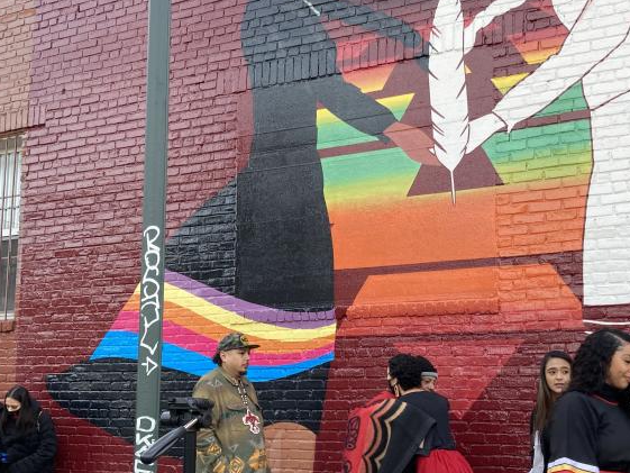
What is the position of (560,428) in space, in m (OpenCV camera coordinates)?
(0.99, 0.77, 3.35)

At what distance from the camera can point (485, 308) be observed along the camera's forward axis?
603 cm

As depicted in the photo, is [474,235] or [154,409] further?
[474,235]

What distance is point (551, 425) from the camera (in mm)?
3433

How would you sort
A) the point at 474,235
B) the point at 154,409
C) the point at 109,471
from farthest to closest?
the point at 109,471 > the point at 474,235 > the point at 154,409

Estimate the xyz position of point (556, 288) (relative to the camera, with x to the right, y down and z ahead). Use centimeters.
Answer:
(167, 36, 584)

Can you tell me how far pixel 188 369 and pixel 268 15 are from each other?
306 centimetres

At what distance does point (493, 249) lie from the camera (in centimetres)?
611

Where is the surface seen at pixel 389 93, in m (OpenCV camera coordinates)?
(0.58, -1.10, 6.74)

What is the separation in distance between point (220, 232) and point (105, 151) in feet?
5.02

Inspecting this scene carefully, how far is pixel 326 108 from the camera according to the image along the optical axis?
6.99 meters

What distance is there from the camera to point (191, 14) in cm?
779

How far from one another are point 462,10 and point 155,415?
4.21 meters

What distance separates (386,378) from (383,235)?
1.09 meters

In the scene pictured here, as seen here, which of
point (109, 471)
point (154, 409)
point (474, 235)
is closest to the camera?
point (154, 409)

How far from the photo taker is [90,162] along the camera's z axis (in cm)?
803

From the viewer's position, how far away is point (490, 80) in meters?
6.37

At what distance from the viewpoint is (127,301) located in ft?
24.9

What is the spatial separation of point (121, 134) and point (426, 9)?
2.99m

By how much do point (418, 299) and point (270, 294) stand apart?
50.3 inches

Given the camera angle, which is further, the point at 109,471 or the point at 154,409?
the point at 109,471

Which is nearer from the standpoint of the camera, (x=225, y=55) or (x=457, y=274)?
(x=457, y=274)

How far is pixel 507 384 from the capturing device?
19.2 ft
